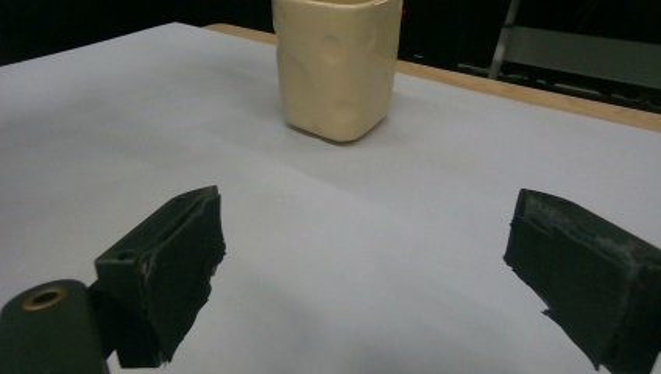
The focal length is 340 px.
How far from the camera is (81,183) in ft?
0.84

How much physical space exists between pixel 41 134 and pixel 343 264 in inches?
12.28

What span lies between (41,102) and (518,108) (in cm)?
50.8

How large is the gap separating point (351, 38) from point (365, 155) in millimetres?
92

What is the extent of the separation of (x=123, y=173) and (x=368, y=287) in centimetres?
21.0

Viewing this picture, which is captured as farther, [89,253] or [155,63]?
[155,63]

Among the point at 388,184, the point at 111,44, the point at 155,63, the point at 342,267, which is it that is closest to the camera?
the point at 342,267

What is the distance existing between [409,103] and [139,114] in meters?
0.28

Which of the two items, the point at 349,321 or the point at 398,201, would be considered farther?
the point at 398,201

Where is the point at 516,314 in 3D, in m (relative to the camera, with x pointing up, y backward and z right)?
(-0.065, -0.171, 0.095)

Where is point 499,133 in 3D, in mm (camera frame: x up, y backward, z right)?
(49, -310, 156)

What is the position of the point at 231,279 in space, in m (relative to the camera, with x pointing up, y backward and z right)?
(-0.052, -0.189, -0.055)

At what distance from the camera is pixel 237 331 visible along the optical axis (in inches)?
6.54

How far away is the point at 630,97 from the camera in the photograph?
1570 mm

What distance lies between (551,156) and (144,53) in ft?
1.71

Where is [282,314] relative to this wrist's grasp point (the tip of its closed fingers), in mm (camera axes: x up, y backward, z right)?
(-59, -61, -33)

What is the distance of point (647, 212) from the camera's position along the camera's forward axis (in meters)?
0.23

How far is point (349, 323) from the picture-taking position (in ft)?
0.55

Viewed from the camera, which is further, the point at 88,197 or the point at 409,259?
the point at 88,197

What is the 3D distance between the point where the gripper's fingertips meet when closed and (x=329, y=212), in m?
0.12

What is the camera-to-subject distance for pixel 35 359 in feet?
0.15

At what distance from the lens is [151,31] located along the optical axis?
22.43 inches

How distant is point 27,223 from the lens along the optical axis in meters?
0.22

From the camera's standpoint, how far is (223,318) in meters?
0.17

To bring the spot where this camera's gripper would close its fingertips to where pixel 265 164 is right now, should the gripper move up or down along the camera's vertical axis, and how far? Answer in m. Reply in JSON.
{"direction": "up", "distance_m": 0.024}

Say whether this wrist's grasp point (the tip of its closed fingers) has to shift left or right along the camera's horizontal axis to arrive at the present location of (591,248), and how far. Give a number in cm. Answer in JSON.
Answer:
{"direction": "right", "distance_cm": 4.3}

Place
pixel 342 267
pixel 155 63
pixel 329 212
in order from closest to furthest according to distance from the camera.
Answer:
1. pixel 342 267
2. pixel 329 212
3. pixel 155 63
